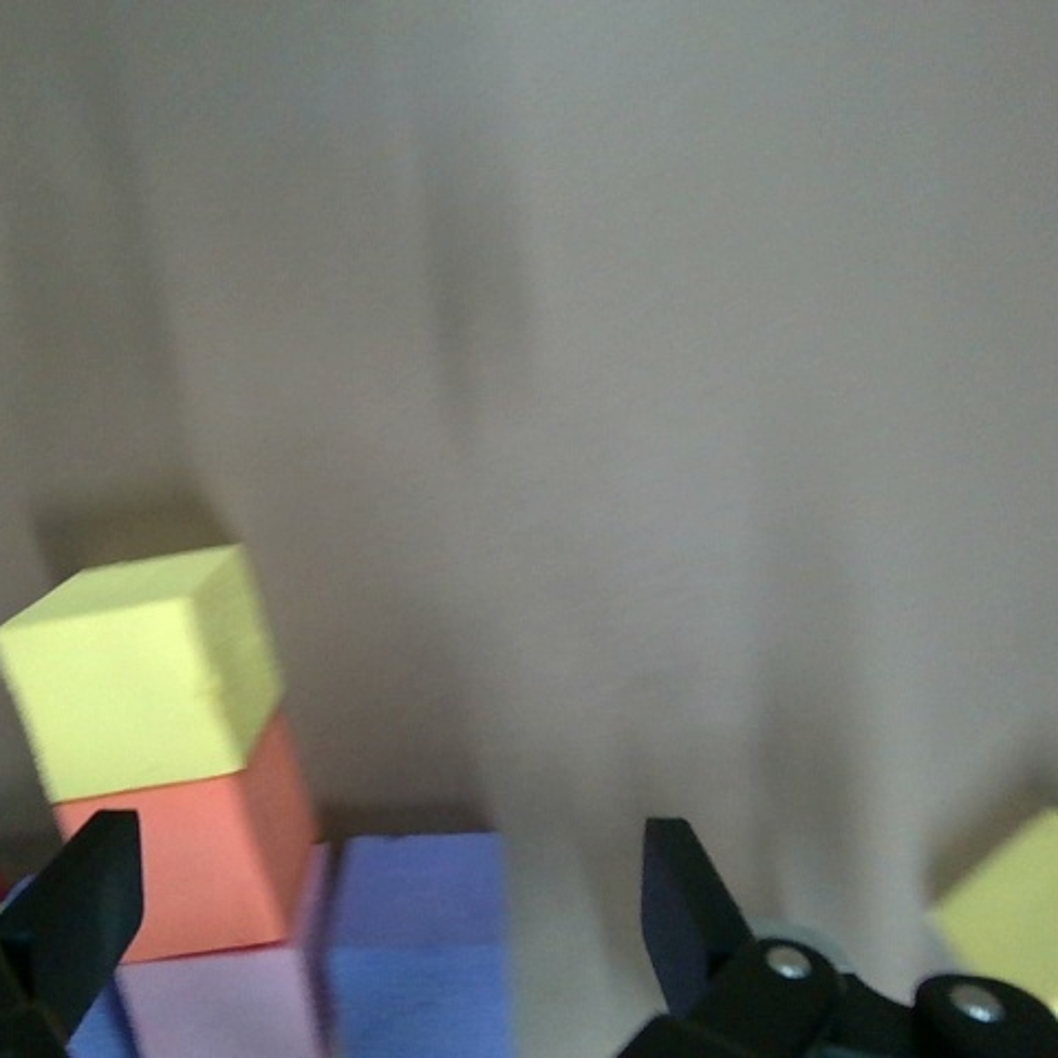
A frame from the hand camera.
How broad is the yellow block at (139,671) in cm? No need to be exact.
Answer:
The width of the yellow block at (139,671) is 8 cm.
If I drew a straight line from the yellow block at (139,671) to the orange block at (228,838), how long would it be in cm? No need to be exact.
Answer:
The yellow block at (139,671) and the orange block at (228,838) are 6 cm apart.
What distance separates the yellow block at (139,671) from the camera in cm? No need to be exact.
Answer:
The distance from the camera to the yellow block at (139,671) comes out to 25 cm.
